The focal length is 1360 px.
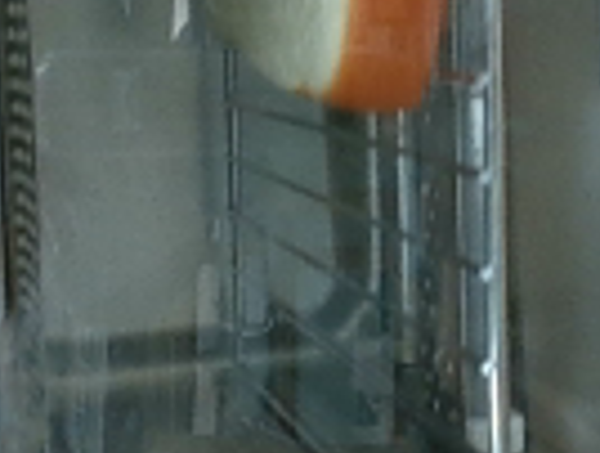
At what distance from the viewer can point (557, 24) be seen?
0.25m

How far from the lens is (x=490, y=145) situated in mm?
256

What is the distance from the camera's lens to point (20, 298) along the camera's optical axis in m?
0.25

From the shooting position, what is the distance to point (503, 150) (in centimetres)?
25.5

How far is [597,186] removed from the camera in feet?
0.85

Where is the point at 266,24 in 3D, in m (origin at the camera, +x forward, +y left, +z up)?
(0.306, 0.008, 0.045)

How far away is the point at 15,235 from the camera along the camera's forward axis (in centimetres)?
25.0

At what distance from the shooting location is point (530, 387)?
266mm

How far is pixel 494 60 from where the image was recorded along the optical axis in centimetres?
25.2

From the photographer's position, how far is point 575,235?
0.26m
